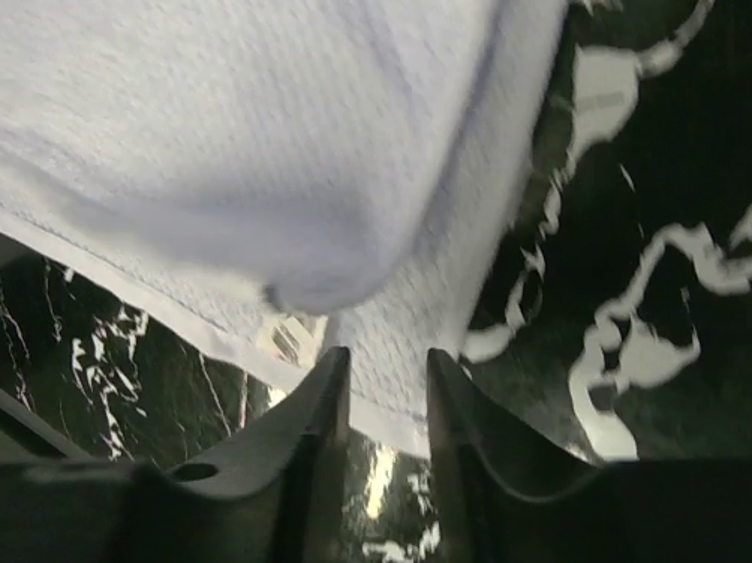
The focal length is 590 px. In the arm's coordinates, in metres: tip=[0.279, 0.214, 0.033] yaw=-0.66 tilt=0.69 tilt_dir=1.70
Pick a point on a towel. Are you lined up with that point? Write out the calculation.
Towel: pixel (210, 113)
Going straight down, the gripper lands at: (425, 327)
Offset right in the image ≈ -0.065 m
Offset up in the image ≈ 0.056 m
Image right, in the arm's axes = (cos(yaw), sin(yaw)) = (cos(-0.66), sin(-0.66)) = (0.790, -0.613)
Image up, in the arm's axes = (-sin(yaw), cos(yaw)) = (0.613, 0.790)
Move = offset right × image right + offset up × image up = -0.065 × (0.790, -0.613) + 0.056 × (0.613, 0.790) = (-0.017, 0.084) m
Goal = tip + move = (0.279, 0.214) + (-0.017, 0.084) = (0.262, 0.298) m
Distance to move = √((-0.017)² + 0.084²) = 0.086 m
Lined up (within 0.02 m)? 0.086 ≥ 0.02, so no
